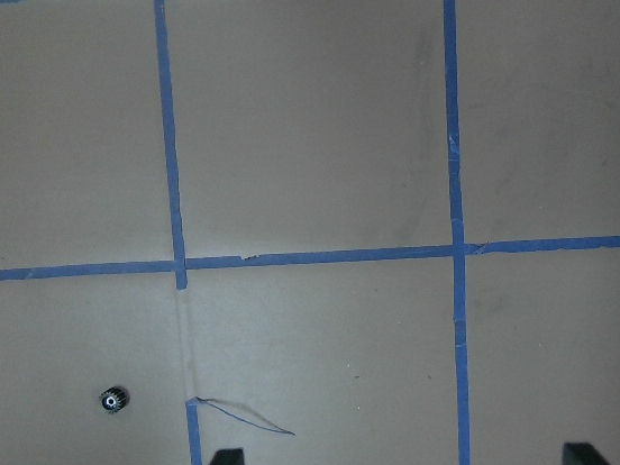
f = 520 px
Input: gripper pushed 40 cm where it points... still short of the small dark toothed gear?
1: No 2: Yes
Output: 1: No
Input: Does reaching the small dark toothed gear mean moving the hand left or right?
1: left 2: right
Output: 1: left
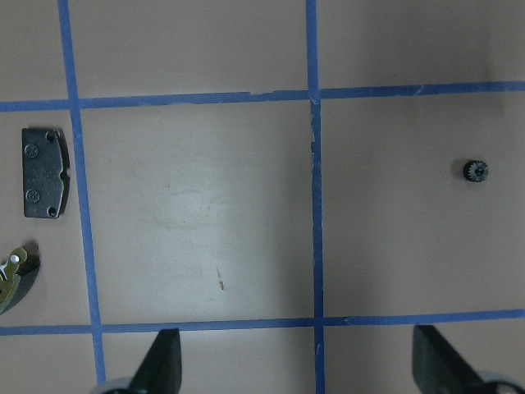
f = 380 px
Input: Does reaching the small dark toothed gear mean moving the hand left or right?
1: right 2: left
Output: 1: right
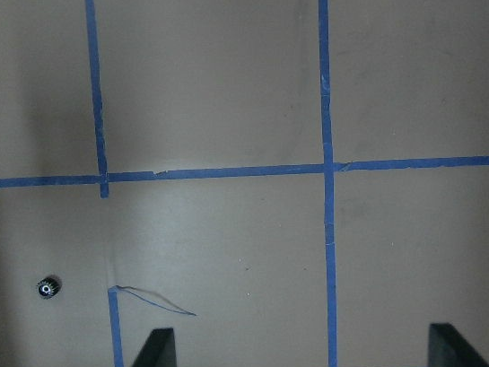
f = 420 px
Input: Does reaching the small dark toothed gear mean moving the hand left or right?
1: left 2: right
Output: 1: left
